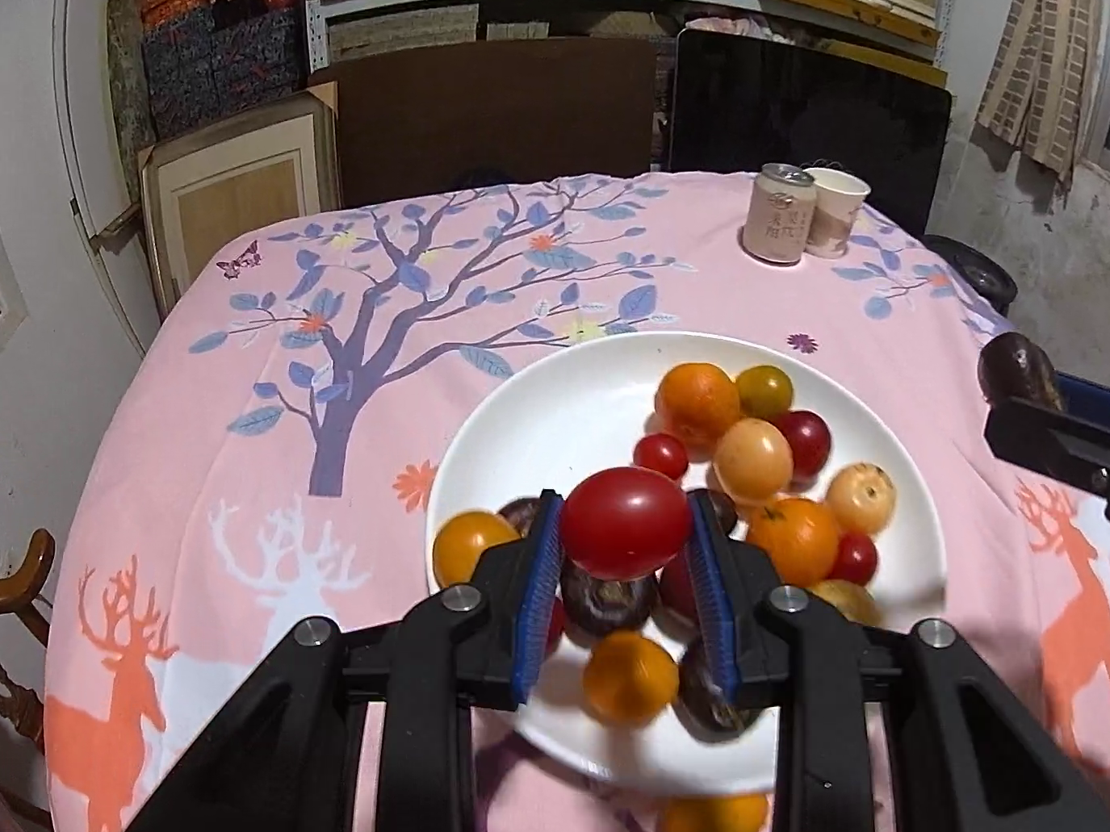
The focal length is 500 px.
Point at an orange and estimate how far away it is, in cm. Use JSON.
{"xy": [797, 534], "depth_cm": 20.0}
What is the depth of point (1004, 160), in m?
1.138
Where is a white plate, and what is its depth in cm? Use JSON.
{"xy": [573, 414], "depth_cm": 28.5}
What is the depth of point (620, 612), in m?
0.188
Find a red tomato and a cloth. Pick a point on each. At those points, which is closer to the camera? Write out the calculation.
Red tomato: pixel (627, 520), depth ≈ 10.5 cm
Cloth: pixel (264, 472), depth ≈ 24.5 cm
Depths: 10.5 < 24.5
Closer to the camera: red tomato
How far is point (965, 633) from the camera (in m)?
0.199
